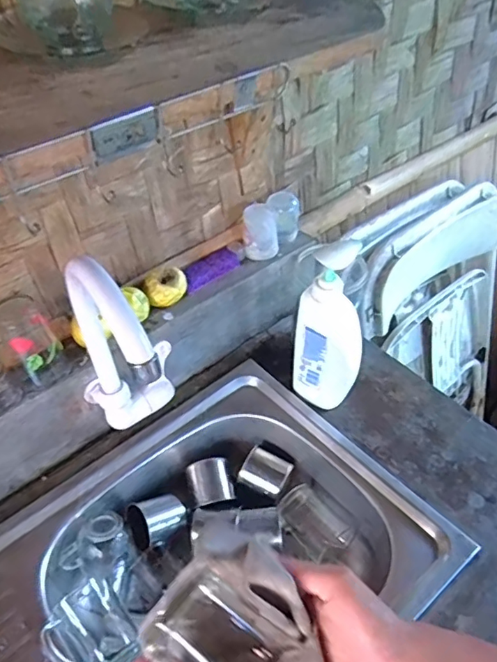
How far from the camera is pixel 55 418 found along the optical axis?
655 mm

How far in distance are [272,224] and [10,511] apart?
0.529m

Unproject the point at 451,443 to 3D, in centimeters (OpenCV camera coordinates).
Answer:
(27.5, 15.5, 70.2)

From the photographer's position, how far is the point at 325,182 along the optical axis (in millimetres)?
908

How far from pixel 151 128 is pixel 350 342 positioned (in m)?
0.341

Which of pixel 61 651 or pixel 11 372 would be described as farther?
pixel 11 372

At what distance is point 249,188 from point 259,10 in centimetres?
26.4

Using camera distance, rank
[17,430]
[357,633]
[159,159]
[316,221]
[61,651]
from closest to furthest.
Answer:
[357,633]
[61,651]
[17,430]
[159,159]
[316,221]

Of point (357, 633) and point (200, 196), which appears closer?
point (357, 633)

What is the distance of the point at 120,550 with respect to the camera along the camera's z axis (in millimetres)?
635

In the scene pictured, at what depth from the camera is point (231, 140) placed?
74.2 centimetres

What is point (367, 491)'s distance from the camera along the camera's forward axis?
0.653 metres

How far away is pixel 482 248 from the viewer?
1132 millimetres

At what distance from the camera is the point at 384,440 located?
70.4cm

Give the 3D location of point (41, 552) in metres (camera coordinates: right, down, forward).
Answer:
(-0.245, 0.264, 0.599)

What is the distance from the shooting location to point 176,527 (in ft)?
2.284

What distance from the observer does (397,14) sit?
878 millimetres

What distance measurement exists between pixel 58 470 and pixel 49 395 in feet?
0.391

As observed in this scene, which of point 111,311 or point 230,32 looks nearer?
point 111,311

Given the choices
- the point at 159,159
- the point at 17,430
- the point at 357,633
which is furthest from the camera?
the point at 159,159

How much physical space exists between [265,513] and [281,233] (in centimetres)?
41.9

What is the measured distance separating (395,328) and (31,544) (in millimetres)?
726

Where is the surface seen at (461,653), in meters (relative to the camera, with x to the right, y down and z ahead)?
(0.148, 0.225, 0.344)
